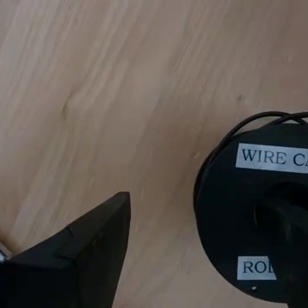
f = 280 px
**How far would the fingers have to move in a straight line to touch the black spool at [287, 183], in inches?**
Around 1.4 in to the black spool at [287, 183].

